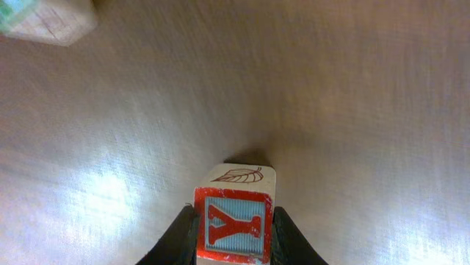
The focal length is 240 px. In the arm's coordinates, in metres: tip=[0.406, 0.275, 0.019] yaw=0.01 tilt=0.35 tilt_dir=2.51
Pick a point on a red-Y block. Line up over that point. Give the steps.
Red-Y block: pixel (236, 210)
Going straight down, the gripper lands at: (232, 219)
Error right in the image ≈ 0.004 m
Error up in the image ≈ 0.011 m
Image right, in the arm's axes = (cos(yaw), sin(yaw)) = (cos(0.01), sin(0.01)) = (1.000, 0.010)
Image up, in the arm's axes = (-sin(yaw), cos(yaw)) = (-0.010, 1.000)
Move = error right × image right + error up × image up = 0.004 × (1.000, 0.010) + 0.011 × (-0.010, 1.000) = (0.004, 0.011) m
Goal = tip + move = (0.406, 0.275) + (0.004, 0.011) = (0.410, 0.286) m
Distance to move = √(0.004² + 0.011²) = 0.012 m
Lined up already (within 0.02 m)? 0.012 < 0.02, so yes
